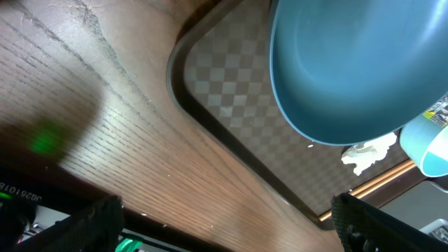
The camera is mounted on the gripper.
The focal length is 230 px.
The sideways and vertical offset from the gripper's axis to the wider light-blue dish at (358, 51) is 5.1 inches to the right and 1.6 inches up.
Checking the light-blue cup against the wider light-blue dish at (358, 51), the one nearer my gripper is the wider light-blue dish.
